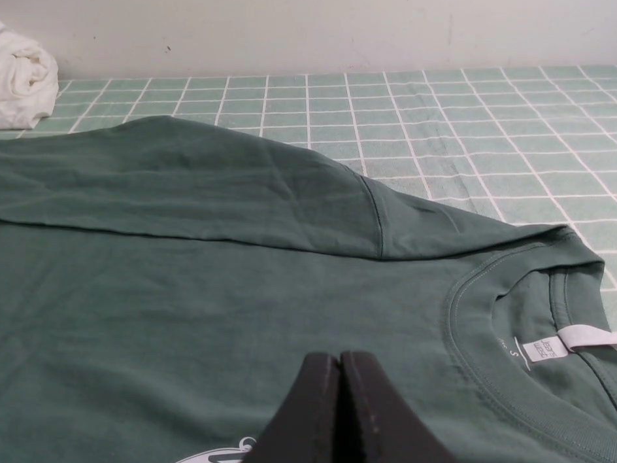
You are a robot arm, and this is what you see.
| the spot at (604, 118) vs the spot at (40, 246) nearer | The spot at (40, 246) |
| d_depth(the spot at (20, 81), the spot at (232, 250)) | 25 cm |
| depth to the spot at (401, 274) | 39 cm |
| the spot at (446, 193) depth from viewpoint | 48 cm |
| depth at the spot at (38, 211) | 46 cm |
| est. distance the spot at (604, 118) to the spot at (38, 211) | 54 cm |
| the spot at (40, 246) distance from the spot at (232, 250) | 14 cm |
